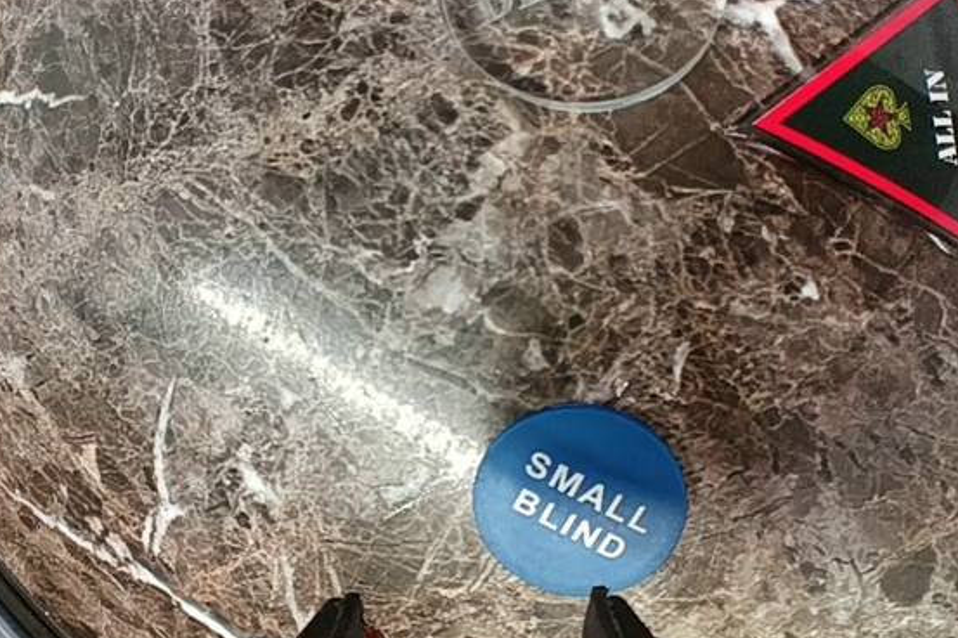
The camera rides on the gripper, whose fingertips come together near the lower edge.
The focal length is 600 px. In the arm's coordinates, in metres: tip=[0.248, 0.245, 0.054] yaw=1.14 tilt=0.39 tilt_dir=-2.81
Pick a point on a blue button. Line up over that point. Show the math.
Blue button: pixel (579, 488)
Where the gripper would land: (521, 523)
Gap right in the picture ≈ 0.013 m
Gap up in the picture ≈ 0.010 m
Picture right, in the arm's axes = (cos(yaw), sin(yaw)) = (cos(1.14), sin(1.14)) = (0.418, 0.909)
Picture up, in the arm's axes = (-sin(yaw), cos(yaw)) = (-0.909, 0.418)
Move = gap right * picture right + gap up * picture up = 0.013 * (0.418, 0.909) + 0.010 * (-0.909, 0.418) = (-0.004, 0.016) m
Target = tip + move = (0.248, 0.245) + (-0.004, 0.016) = (0.244, 0.261) m
Distance to move = sqrt((-0.004)^2 + 0.016^2) = 0.016 m
Lined up already (within 0.02 m)? 0.016 < 0.02, so yes
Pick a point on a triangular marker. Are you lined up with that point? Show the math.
Triangular marker: pixel (898, 118)
Where the gripper would land: (521, 523)
Gap right in the picture ≈ 0.074 m
Gap up in the picture ≈ 0.090 m
Picture right, in the arm's axes = (cos(yaw), sin(yaw)) = (cos(1.14), sin(1.14)) = (0.418, 0.909)
Picture up, in the arm's axes = (-sin(yaw), cos(yaw)) = (-0.909, 0.418)
Move = gap right * picture right + gap up * picture up = 0.074 * (0.418, 0.909) + 0.090 * (-0.909, 0.418) = (-0.051, 0.105) m
Target = tip + move = (0.248, 0.245) + (-0.051, 0.105) = (0.197, 0.350) m
Distance to move = sqrt((-0.051)^2 + 0.105^2) = 0.117 m
Lined up (within 0.02 m)? 0.117 >= 0.02, so no
